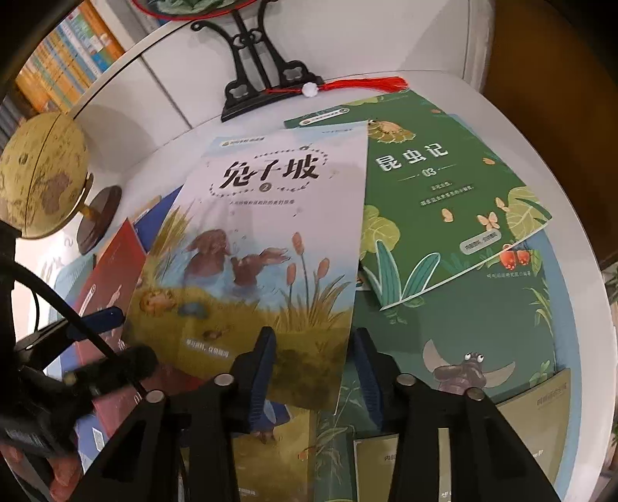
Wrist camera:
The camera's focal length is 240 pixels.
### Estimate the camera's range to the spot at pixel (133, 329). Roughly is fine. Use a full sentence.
By my estimate, the spot at pixel (133, 329) is 14 centimetres from the camera.

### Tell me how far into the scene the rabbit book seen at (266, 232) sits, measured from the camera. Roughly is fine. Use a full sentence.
The distance between the lens and the rabbit book seen at (266, 232) is 15 centimetres.

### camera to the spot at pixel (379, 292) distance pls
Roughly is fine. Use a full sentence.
The distance between the lens and the spot at pixel (379, 292) is 13 centimetres.

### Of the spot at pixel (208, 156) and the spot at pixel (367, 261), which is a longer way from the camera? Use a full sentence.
Comparing how far the spot at pixel (208, 156) and the spot at pixel (367, 261) are from the camera, the farther is the spot at pixel (208, 156).

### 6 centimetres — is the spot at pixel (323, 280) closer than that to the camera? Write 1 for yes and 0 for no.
0

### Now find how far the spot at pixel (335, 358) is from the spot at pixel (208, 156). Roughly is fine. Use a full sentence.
The actual distance between the spot at pixel (208, 156) and the spot at pixel (335, 358) is close to 22 centimetres.

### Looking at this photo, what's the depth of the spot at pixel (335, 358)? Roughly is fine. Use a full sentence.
The spot at pixel (335, 358) appears at a camera distance of 11 centimetres.

